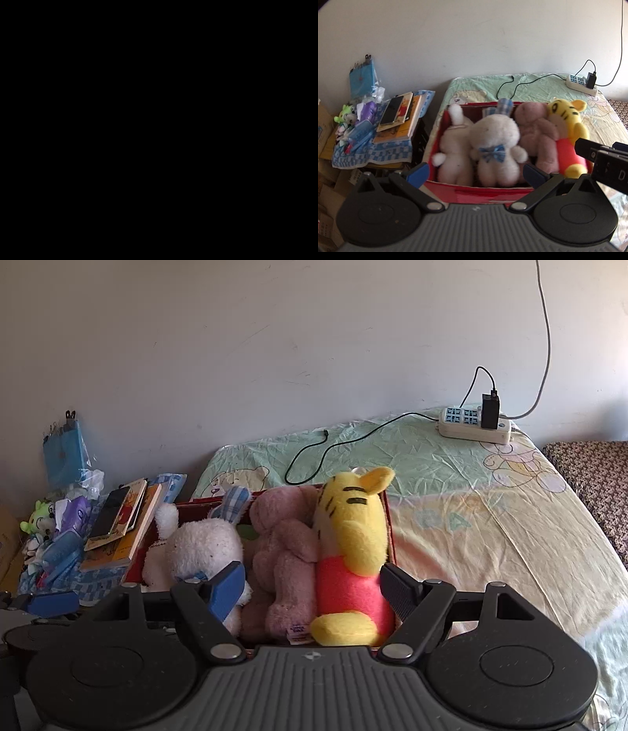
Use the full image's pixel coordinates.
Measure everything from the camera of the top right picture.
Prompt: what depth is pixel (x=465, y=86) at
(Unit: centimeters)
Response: The camera sees pixel (x=465, y=86) at a depth of 62 cm.

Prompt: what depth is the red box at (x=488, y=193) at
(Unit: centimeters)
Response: The camera sees the red box at (x=488, y=193) at a depth of 20 cm.

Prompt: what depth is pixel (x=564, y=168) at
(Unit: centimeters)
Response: The camera sees pixel (x=564, y=168) at a depth of 19 cm.

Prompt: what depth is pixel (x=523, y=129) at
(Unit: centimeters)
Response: The camera sees pixel (x=523, y=129) at a depth of 25 cm.

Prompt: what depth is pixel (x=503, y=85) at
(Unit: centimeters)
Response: The camera sees pixel (x=503, y=85) at a depth of 60 cm.

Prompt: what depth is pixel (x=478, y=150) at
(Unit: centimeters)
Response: The camera sees pixel (x=478, y=150) at a depth of 23 cm.

